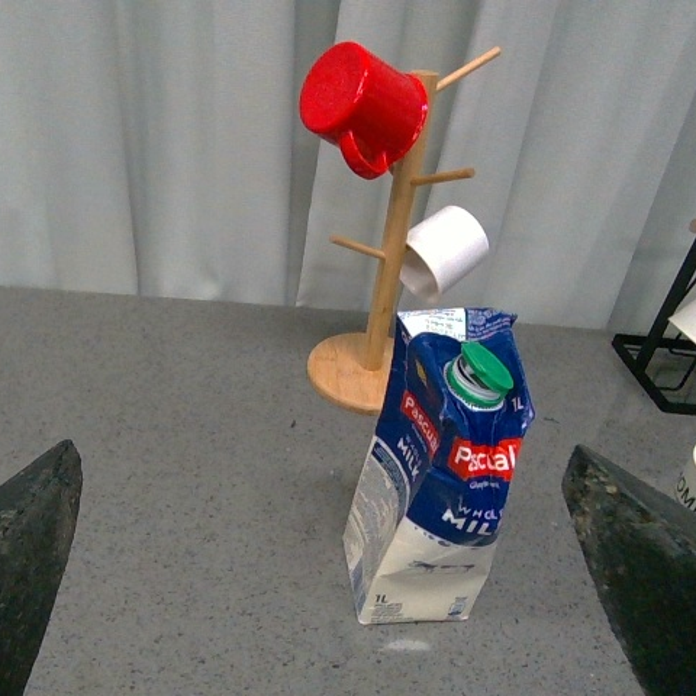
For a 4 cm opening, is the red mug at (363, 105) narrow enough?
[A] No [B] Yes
A
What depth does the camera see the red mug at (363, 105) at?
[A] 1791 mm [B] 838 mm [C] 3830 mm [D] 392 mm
D
